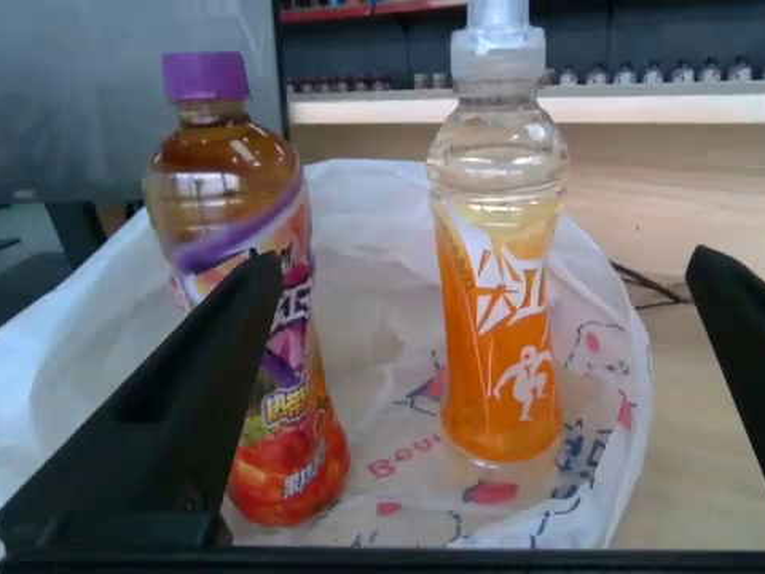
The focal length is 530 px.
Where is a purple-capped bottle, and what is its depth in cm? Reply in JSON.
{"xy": [223, 182], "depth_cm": 20.1}
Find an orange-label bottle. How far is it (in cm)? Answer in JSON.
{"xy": [501, 405], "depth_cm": 26.7}
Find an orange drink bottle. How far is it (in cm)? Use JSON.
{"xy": [496, 157], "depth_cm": 22.1}
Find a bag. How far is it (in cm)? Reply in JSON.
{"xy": [32, 380], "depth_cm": 19.3}
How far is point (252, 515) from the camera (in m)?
0.261
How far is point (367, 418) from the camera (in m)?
0.337
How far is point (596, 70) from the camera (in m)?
1.770
